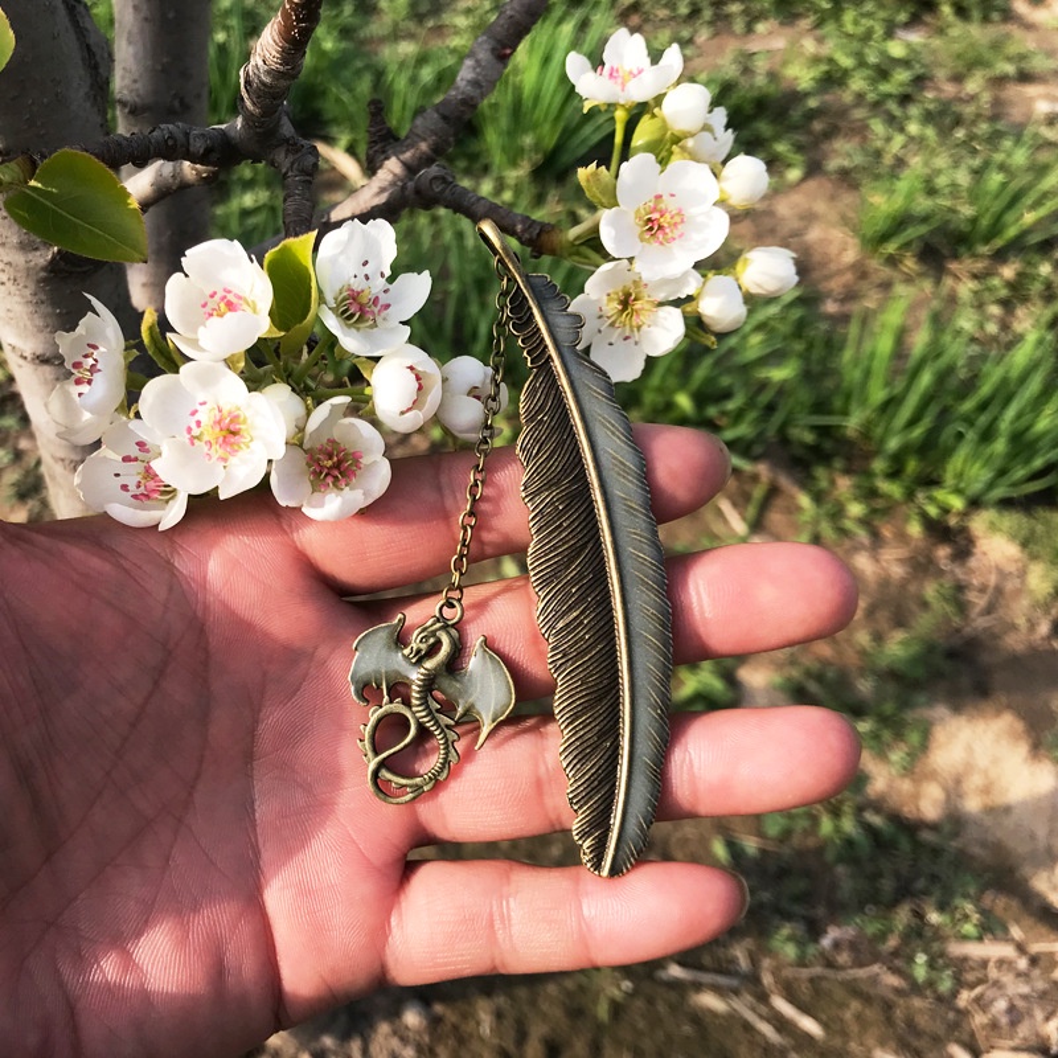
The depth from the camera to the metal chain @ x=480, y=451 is 25.5 centimetres.
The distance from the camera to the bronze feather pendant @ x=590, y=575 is 25.6 centimetres.
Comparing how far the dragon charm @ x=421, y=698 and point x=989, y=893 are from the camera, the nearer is the dragon charm @ x=421, y=698.
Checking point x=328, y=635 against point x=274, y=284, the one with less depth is point x=274, y=284.
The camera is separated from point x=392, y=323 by 22.6 centimetres.
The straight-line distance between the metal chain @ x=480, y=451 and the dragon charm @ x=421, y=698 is 4.3 centimetres.
